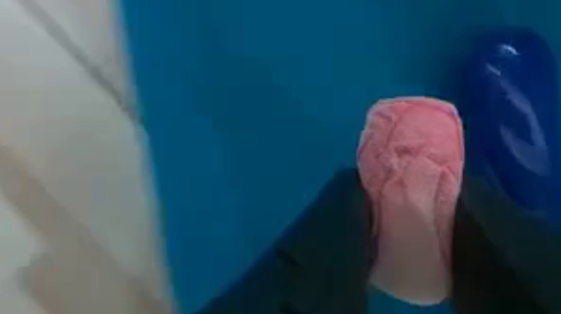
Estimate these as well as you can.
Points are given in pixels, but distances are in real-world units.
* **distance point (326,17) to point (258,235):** 7.6cm.
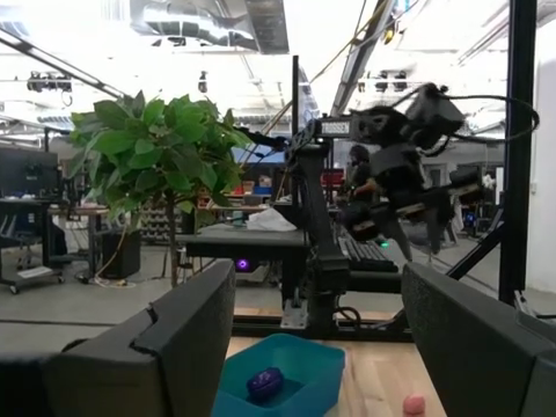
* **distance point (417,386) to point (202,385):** 62.9cm.
